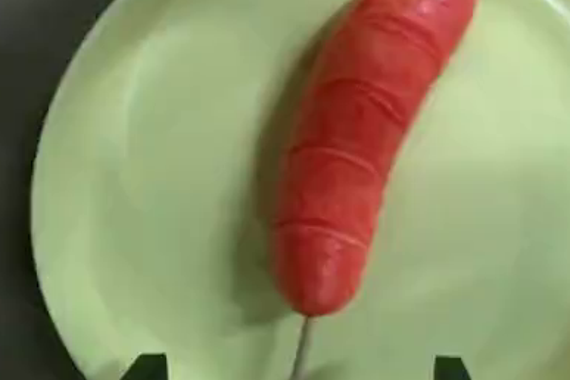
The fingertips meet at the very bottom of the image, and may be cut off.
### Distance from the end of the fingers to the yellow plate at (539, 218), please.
8.8 centimeters.

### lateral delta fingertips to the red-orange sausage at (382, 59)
Should be 2.0 centimeters to the right.

